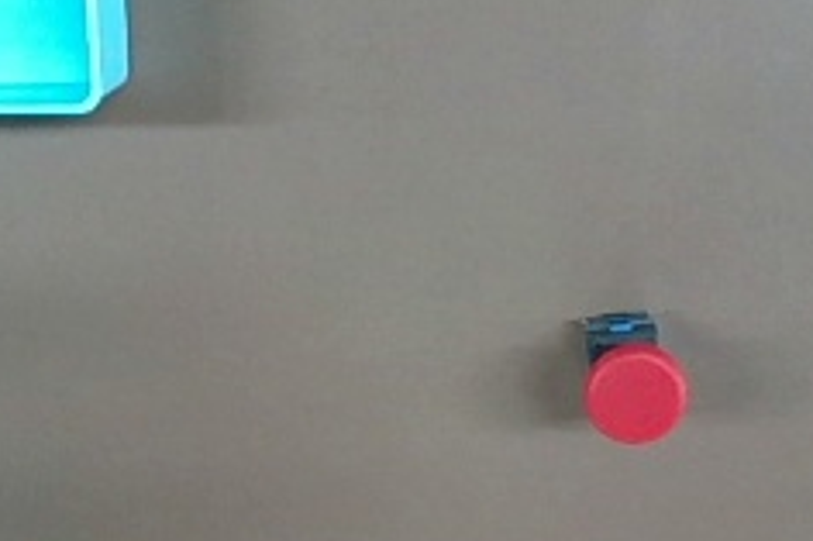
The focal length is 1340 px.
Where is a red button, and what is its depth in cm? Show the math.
Pixel: (635, 387)
Edge pixels: (587, 394), (687, 394)
Span in the image = 687 - 587 = 100 px
True span: about 3.8 cm
Distance from the camera = focal length * true span / span in the image = 1340 * 3.8 / 100 = 50.9 cm
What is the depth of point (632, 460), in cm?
58.2
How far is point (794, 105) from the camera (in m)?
0.553
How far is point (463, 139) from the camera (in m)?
0.558
